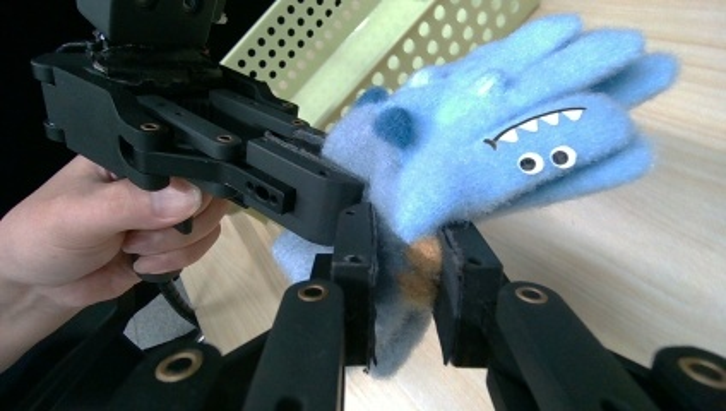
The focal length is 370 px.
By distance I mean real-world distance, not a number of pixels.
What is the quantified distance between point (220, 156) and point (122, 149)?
39mm

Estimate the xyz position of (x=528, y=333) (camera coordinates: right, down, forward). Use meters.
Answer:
(0.025, 0.019, 0.055)

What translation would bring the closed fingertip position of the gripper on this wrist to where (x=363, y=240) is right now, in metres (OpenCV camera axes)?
(-0.009, 0.001, -0.035)

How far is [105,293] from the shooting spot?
0.190 m

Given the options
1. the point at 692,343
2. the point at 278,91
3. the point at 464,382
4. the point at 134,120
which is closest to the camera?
the point at 134,120

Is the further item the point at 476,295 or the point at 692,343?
the point at 692,343

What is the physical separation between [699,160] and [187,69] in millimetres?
252

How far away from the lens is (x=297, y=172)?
118mm

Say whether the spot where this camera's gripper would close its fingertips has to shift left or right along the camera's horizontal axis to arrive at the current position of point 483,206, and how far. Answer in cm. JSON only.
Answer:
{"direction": "right", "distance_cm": 1.9}

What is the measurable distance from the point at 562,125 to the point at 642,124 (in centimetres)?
17.7

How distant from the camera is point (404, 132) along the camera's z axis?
9.8cm

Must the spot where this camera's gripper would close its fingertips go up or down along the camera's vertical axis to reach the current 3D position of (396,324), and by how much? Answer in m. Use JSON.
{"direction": "down", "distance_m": 0.022}

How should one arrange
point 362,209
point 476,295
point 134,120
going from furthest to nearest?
point 134,120, point 362,209, point 476,295

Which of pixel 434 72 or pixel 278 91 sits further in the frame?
pixel 278 91

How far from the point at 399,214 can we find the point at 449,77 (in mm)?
41

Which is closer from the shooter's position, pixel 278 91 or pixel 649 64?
pixel 649 64

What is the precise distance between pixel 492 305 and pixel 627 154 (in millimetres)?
44

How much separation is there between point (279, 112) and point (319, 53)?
0.290 m

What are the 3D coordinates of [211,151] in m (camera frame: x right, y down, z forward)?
(-0.050, -0.018, 0.123)

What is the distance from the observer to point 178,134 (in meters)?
0.128

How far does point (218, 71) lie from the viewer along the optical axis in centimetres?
17.8

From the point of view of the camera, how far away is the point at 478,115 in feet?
0.293

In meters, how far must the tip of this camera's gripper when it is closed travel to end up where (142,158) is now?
0.084

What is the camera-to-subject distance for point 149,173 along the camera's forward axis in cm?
12.6

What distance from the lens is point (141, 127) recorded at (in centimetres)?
12.0

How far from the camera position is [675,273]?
6.72 inches

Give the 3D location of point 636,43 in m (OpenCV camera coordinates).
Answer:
(0.062, -0.036, 0.083)
